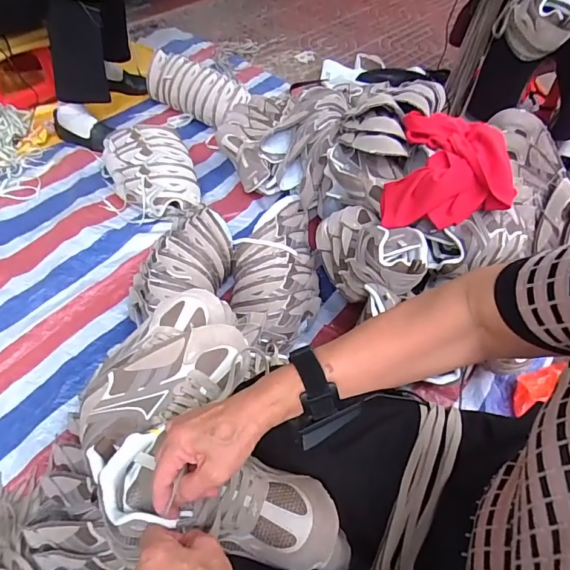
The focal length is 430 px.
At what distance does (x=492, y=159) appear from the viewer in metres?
0.764

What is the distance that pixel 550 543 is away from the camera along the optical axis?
23.8cm

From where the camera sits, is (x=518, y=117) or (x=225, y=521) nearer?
(x=225, y=521)

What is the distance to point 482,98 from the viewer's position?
3.910 feet

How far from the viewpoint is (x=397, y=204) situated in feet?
2.619

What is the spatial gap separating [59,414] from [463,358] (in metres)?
0.744

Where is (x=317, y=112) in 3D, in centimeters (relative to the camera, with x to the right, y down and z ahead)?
(7.5, -39.7, 100.0)

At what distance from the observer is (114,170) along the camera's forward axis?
1.147m

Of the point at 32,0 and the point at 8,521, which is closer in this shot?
the point at 8,521

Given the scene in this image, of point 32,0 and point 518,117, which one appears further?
point 32,0

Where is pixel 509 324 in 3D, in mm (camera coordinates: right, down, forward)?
(182, 32, 350)

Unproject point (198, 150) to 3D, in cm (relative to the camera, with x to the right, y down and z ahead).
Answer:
(-26.4, -41.3, 132.8)

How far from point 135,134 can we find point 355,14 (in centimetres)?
137.6

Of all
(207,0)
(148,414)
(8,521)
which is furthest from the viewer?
(207,0)

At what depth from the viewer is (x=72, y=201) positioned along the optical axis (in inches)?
46.00

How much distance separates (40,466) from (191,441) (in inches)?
21.80

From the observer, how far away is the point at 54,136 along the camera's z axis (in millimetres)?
1284

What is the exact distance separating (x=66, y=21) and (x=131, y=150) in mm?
362

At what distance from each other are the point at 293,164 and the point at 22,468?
0.856 metres

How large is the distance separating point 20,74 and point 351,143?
3.904ft

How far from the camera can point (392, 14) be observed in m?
1.986

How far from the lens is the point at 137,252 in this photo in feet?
3.490

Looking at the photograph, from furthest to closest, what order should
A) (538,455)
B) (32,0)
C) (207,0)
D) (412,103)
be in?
1. (207,0)
2. (32,0)
3. (412,103)
4. (538,455)
